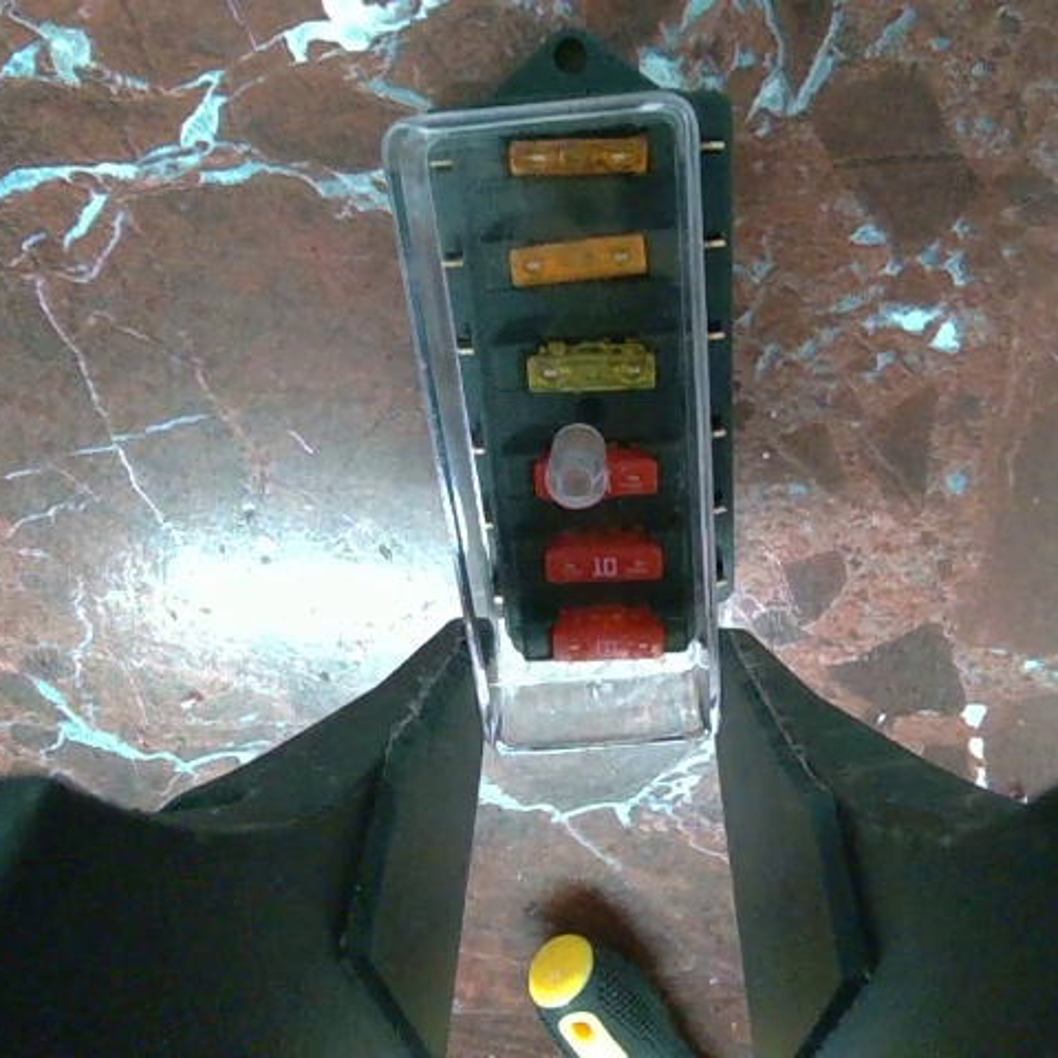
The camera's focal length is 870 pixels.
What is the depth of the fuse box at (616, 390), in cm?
13.7
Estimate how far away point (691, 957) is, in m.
0.08
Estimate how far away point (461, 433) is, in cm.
13.7
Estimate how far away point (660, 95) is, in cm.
12.0
